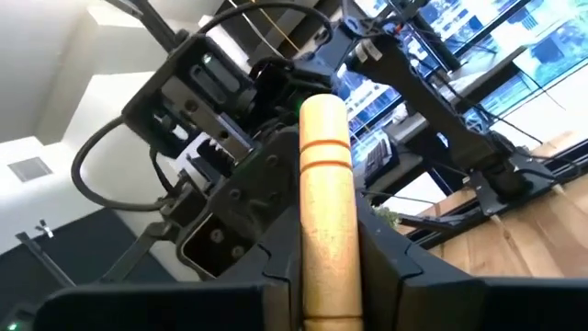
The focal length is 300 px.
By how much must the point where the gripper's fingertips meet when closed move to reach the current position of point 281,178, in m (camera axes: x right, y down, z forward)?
(-0.020, -0.012, 0.033)

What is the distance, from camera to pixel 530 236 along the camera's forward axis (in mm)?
468

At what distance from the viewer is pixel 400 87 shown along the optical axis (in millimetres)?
482

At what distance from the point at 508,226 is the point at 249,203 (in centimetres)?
55.2

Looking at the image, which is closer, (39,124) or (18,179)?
(18,179)

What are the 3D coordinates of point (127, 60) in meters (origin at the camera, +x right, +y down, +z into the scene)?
(-1.563, -0.946, 2.655)

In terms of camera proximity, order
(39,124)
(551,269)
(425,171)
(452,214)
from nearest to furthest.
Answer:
(551,269) < (452,214) < (425,171) < (39,124)

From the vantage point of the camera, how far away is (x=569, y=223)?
1.431 ft

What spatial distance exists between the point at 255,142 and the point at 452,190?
101.0 cm

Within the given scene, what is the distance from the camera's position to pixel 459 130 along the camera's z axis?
50.7cm

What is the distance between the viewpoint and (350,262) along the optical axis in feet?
0.267

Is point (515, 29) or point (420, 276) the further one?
point (515, 29)

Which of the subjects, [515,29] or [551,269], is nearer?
[551,269]

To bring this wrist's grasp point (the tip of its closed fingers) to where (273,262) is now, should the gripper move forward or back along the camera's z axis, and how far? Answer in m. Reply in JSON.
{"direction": "back", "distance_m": 0.045}

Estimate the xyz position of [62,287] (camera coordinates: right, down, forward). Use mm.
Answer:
(-1190, 611, 1469)

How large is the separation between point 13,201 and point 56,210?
0.866ft

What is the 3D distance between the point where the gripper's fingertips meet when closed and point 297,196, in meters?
0.035

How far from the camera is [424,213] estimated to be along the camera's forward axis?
76.8cm

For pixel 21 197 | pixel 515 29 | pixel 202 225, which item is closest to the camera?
pixel 202 225

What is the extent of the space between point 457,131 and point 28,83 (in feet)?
9.495

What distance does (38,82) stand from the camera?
7.344 feet

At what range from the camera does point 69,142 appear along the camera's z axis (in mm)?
2728

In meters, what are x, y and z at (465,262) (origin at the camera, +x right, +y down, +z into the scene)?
(0.293, 0.173, 0.525)

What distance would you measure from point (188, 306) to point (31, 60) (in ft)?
9.330

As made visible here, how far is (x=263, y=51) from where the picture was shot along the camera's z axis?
2.915m

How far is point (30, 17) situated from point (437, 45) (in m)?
2.369

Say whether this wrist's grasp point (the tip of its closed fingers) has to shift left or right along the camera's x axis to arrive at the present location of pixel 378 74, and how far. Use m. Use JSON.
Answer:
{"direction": "right", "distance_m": 0.115}
